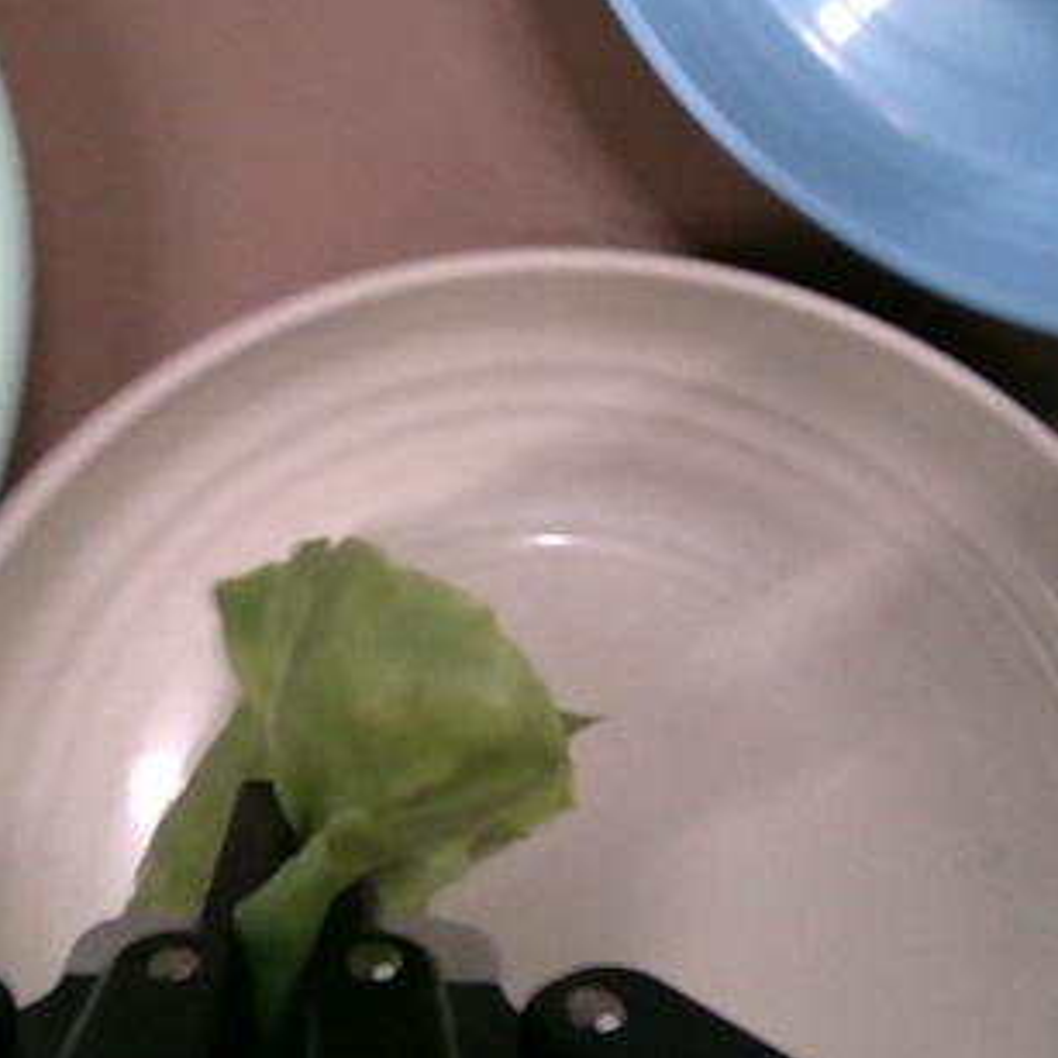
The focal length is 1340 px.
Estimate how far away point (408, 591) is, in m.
0.153
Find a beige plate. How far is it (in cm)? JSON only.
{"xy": [901, 725], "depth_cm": 19.2}
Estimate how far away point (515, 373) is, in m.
0.192
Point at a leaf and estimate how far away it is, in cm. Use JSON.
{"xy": [387, 715], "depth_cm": 14.4}
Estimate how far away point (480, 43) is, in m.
0.215
